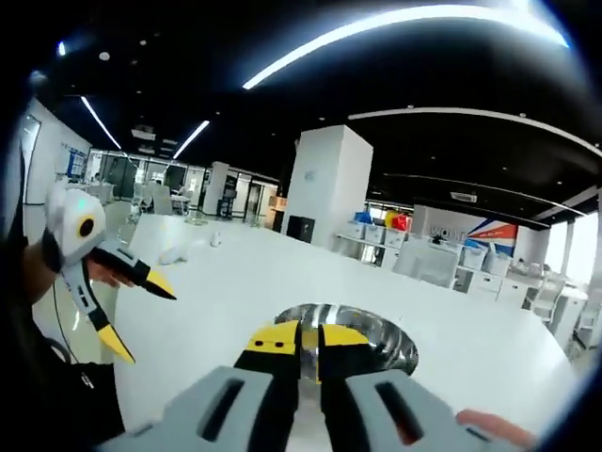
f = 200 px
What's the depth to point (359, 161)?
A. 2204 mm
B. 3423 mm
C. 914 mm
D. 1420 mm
B

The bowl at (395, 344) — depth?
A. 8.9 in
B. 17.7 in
A

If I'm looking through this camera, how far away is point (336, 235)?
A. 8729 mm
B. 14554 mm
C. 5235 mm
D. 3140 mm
D

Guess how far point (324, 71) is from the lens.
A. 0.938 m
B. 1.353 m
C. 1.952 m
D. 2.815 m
C

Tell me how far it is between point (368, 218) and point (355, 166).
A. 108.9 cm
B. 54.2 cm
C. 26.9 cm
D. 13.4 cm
A

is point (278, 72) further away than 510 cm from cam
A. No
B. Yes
A

